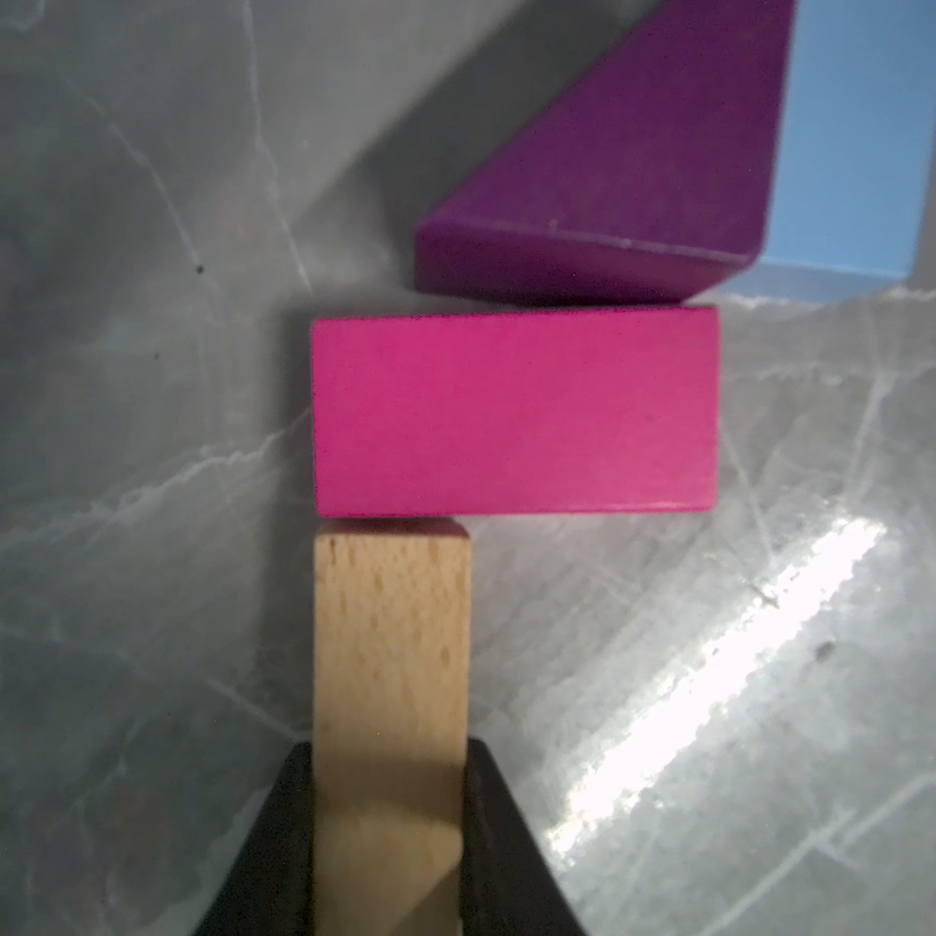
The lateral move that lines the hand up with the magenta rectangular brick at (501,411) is 0.014 m to the right.
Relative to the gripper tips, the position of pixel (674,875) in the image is lower.
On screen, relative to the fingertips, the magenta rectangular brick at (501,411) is higher.
